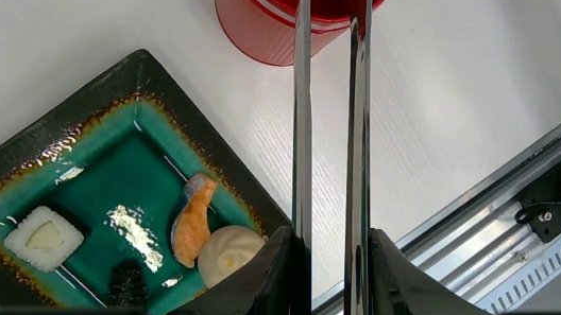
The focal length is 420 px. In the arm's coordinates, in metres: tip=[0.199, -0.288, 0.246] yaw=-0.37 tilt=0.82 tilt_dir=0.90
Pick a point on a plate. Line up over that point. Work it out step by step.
Plate: at (109, 159)
Going straight down, the gripper lands at: (260, 184)
Offset right in the image ≈ -0.117 m
Offset up in the image ≈ 0.021 m
Image right, in the arm's axes = (cos(yaw), sin(yaw)) = (cos(-0.37), sin(-0.37)) = (0.932, -0.362)
Image up, in the arm's axes = (-sin(yaw), cos(yaw)) = (0.362, 0.932)
Move = offset right * image right + offset up * image up = -0.117 * (0.932, -0.362) + 0.021 * (0.362, 0.932) = (-0.101, 0.062) m
Target = tip + move = (0.199, -0.288) + (-0.101, 0.062) = (0.098, -0.226) m
Length of the move = sqrt((-0.101)^2 + 0.062^2) = 0.119 m
Lined up already (within 0.02 m)? 0.119 >= 0.02, so no
